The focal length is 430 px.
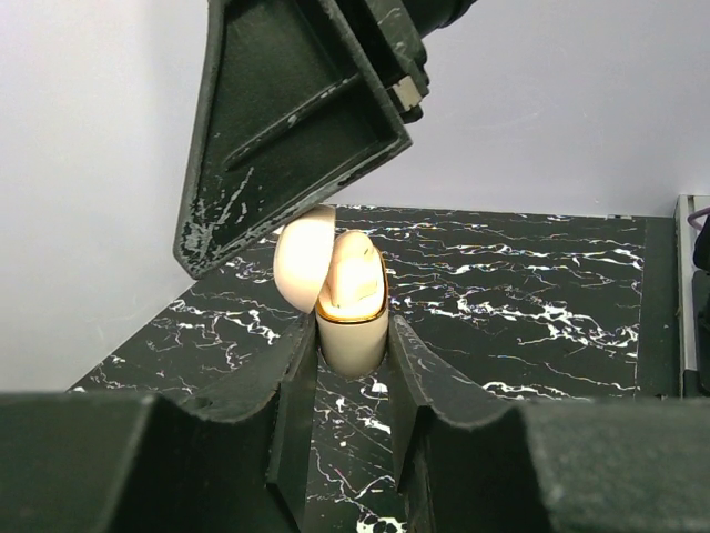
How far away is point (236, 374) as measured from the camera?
9.1cm

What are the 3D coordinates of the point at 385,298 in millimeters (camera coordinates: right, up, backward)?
(9, -8, -133)

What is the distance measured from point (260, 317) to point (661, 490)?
2.211ft

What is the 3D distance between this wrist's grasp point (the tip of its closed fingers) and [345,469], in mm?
339

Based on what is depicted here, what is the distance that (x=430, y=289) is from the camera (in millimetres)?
640

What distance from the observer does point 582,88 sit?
0.659 meters

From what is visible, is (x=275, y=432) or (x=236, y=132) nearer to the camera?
(x=275, y=432)

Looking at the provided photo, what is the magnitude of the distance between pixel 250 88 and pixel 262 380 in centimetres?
8.3

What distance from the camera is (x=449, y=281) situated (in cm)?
64.5

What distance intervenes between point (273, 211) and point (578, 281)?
0.556 m

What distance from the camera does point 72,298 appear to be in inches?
24.75

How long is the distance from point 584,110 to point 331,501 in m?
0.664

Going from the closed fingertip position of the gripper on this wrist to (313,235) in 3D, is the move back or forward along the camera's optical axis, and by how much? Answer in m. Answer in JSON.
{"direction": "back", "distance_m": 0.022}

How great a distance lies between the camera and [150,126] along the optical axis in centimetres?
69.5

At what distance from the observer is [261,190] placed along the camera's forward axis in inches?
5.20

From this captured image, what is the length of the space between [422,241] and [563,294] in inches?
10.12

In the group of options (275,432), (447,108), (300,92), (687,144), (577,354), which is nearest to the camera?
(275,432)

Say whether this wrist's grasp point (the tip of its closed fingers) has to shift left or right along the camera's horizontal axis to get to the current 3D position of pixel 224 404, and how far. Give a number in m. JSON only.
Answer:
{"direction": "left", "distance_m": 0.020}

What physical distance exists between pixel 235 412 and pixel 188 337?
2.177 ft

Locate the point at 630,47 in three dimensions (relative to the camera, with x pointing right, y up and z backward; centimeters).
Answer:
(38.9, 31.7, -60.7)

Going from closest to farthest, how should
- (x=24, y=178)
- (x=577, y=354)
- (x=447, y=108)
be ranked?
(x=577, y=354)
(x=24, y=178)
(x=447, y=108)

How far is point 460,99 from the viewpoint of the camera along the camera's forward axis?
751 millimetres

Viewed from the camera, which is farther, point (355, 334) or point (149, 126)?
point (149, 126)

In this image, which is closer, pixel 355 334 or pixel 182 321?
pixel 355 334

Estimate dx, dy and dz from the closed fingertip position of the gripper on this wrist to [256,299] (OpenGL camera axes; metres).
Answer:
(-0.164, -0.028, -0.571)

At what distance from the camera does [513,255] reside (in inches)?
26.08

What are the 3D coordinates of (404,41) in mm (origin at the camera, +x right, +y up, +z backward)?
(14, 69, -129)
